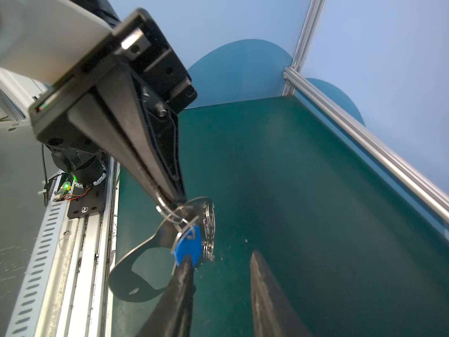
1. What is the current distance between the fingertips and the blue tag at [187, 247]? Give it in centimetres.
2.1 cm
